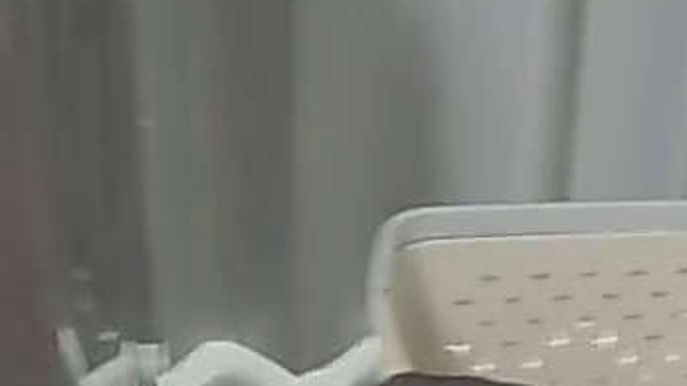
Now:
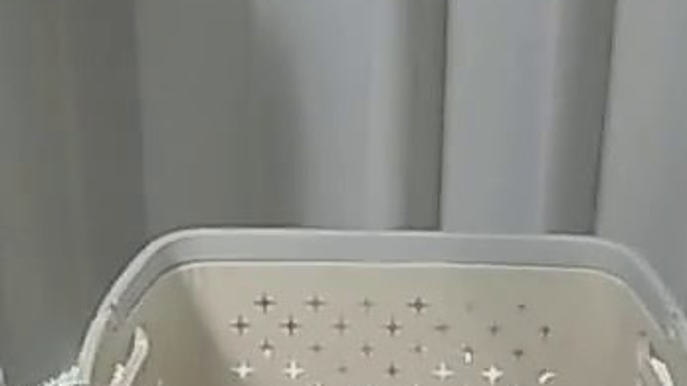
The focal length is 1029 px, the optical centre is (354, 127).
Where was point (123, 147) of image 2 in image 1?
[272, 129]
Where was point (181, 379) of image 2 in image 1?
[422, 359]
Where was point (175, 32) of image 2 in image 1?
[329, 8]
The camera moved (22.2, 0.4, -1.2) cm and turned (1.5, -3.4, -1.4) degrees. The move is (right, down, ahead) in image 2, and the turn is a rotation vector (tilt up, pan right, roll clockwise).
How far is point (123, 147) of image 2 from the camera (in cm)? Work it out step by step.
Match in image 1: (272, 129)
Lens distortion: small
Without the rotation = (272, 129) rotated by (-1.5, 3.4, 1.4) degrees = (333, 155)
Disparity in x = 333 - 123 = 210 px
Pixels from centre = 333 - 354 = -21 px
Depth = (focal length * move right - pixels from centre * move ahead) / disparity = (1029 * 22.2 - (-21) * (-1.2)) / 210 = (22843.8 - 25.2) / 210 = 22818.6 / 210 = 108.7 cm
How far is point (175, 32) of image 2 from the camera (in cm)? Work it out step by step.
Match in image 1: (329, 8)
Lens distortion: small
Without the rotation = (329, 8) rotated by (-1.5, 3.4, 1.4) degrees = (393, 35)
Disparity in x = 393 - 175 = 218 px
Pixels from centre = 393 - 354 = 39 px
Depth = (focal length * move right - pixels from centre * move ahead) / disparity = (1029 * 22.2 - 39 * (-1.2)) / 218 = (22843.8 - (-46.8)) / 218 = 22890.6 / 218 = 105.0 cm
